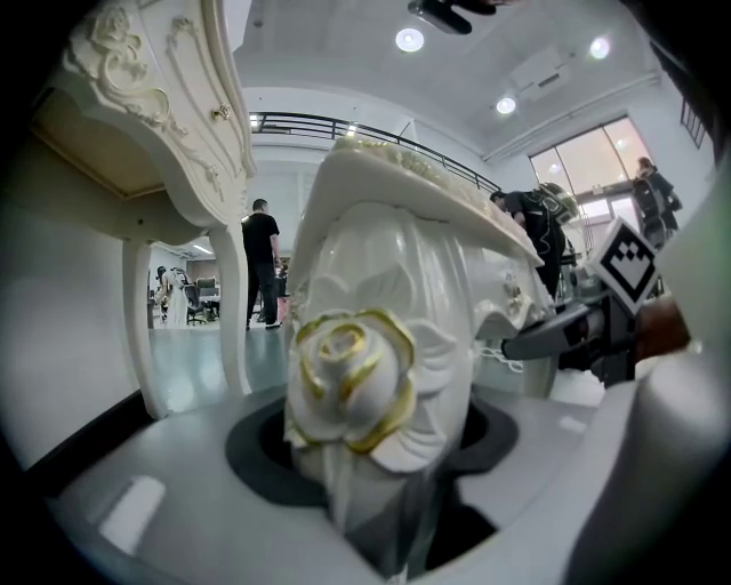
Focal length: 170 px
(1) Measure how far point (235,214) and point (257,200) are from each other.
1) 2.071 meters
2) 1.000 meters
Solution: 1
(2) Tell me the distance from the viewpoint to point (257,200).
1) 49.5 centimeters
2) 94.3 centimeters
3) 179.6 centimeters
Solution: 3
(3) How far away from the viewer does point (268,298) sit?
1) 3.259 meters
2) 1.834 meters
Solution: 2
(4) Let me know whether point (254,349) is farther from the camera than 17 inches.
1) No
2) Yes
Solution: 2
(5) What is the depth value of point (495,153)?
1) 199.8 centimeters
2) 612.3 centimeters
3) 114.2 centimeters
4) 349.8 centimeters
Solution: 4
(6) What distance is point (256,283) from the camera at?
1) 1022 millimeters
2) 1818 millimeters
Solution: 2
